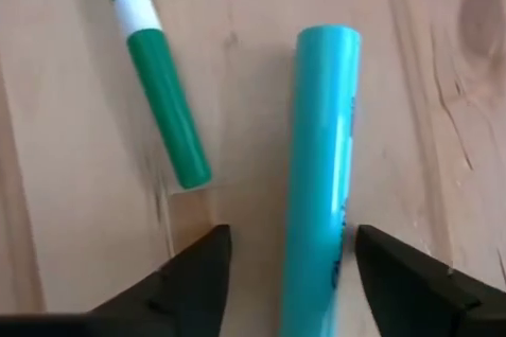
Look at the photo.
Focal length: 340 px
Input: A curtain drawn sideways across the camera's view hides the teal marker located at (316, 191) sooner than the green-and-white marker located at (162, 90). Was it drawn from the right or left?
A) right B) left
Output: A) right
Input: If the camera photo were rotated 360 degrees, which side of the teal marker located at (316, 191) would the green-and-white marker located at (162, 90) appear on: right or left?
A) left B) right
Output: A) left
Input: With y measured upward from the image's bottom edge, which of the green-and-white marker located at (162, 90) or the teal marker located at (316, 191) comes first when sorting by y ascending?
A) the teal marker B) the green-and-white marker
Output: A) the teal marker
